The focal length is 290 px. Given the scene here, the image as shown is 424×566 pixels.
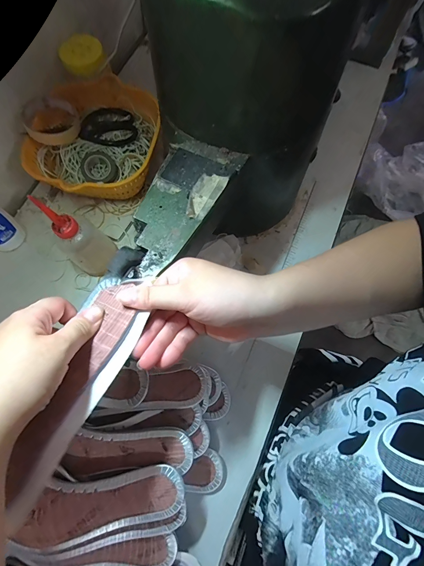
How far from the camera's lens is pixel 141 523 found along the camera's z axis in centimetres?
31.6

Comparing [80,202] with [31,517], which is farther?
[80,202]

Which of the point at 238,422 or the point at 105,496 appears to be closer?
the point at 105,496

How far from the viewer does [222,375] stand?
1.391 feet

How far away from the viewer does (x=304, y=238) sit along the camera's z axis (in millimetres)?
493

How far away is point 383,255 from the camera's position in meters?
0.27

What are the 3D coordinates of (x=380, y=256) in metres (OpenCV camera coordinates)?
(0.156, -0.024, 0.269)

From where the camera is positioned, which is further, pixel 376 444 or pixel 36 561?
pixel 36 561

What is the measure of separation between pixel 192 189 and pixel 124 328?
0.519 feet

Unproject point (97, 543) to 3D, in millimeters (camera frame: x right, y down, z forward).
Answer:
(-123, 278, 311)

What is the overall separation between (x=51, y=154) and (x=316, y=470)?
1.877 feet

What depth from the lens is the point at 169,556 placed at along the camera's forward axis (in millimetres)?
333

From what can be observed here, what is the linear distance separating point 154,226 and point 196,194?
5.6 centimetres

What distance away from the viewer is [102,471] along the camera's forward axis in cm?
32.3

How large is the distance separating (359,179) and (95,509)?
4.668ft

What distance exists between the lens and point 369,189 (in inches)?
50.49

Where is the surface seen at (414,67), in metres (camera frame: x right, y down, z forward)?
(0.894, -0.951, 1.288)

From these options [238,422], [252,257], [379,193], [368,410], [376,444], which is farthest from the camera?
[379,193]

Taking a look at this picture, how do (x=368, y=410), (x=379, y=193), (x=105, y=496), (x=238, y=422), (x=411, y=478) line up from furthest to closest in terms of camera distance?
1. (x=379, y=193)
2. (x=238, y=422)
3. (x=105, y=496)
4. (x=368, y=410)
5. (x=411, y=478)

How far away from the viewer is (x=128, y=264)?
26.9 cm

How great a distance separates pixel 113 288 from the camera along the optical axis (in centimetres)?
26.9

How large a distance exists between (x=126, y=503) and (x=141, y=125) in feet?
1.82

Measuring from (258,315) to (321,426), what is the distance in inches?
7.32
